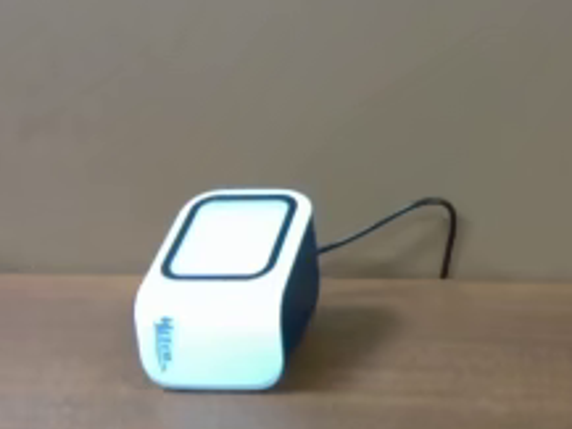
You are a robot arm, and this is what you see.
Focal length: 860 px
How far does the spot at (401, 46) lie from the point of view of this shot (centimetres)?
About 59.2 centimeters

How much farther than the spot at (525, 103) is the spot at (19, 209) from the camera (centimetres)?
About 18.3 centimeters

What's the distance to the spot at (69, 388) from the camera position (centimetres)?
About 56.0 centimeters

